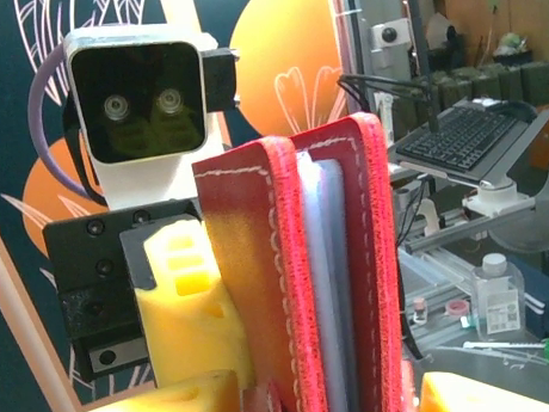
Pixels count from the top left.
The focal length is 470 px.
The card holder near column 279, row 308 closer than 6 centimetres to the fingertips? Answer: Yes
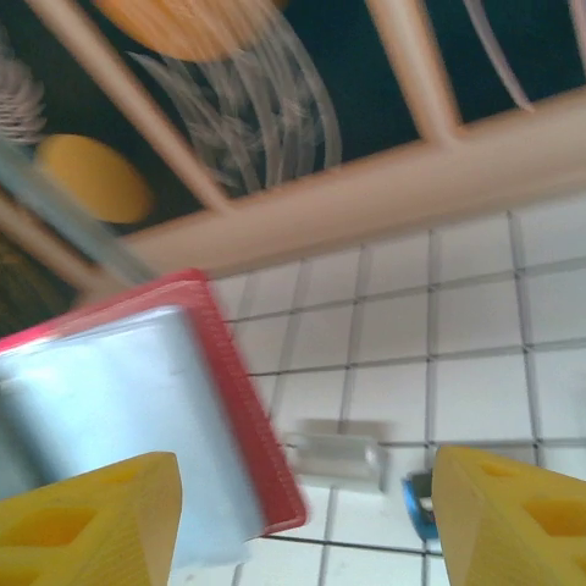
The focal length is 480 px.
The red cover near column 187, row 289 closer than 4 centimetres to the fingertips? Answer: No
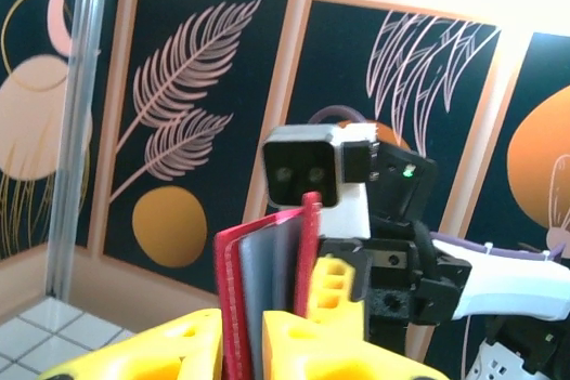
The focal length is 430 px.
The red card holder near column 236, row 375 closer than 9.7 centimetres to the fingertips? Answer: Yes
